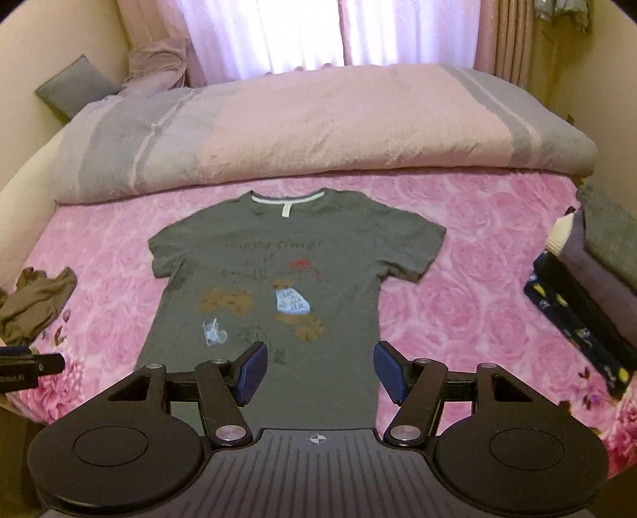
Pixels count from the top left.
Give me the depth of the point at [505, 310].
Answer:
Roughly 17.8 inches.
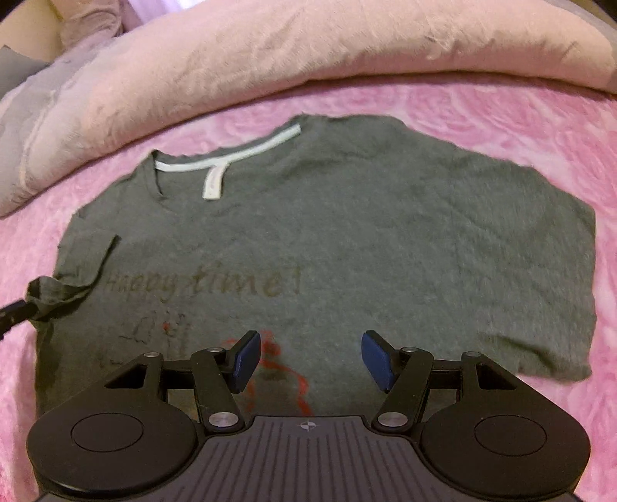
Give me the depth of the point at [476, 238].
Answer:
Roughly 6.9 inches.
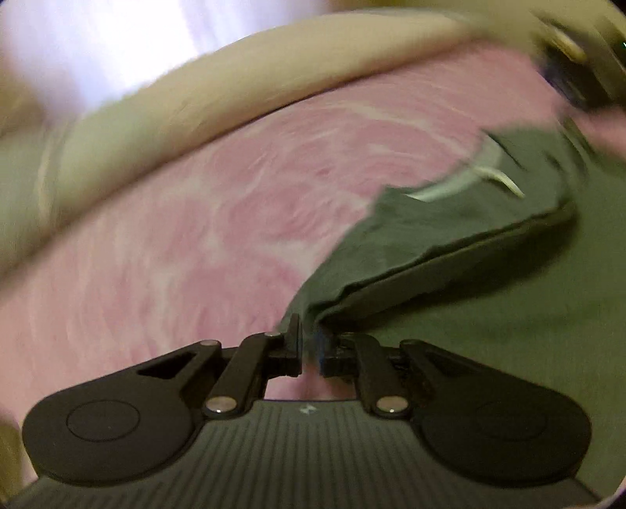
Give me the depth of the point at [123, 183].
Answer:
Roughly 15.9 inches.
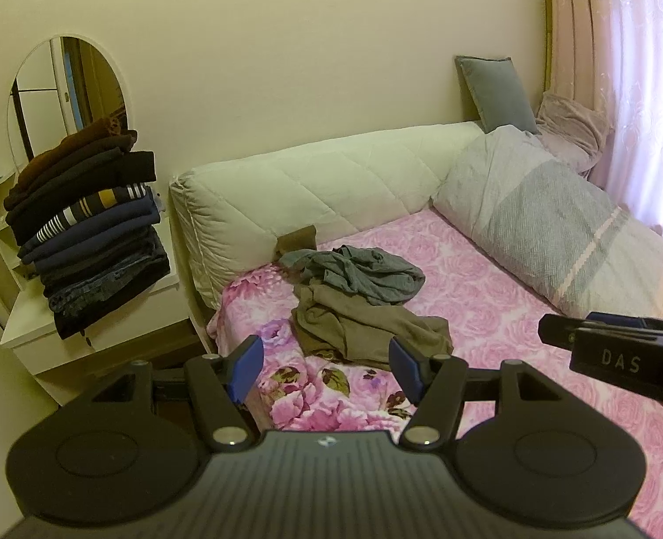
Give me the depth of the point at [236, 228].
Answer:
Roughly 34.7 inches.
